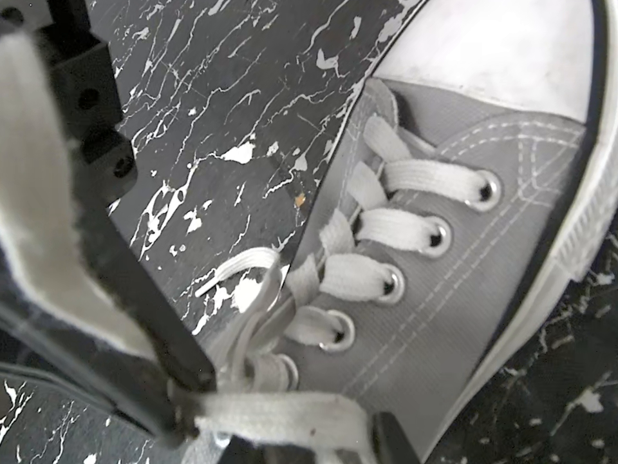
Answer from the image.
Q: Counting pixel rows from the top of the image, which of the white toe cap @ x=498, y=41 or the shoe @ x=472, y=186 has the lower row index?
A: The white toe cap
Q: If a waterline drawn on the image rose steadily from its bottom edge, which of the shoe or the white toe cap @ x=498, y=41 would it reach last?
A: The white toe cap
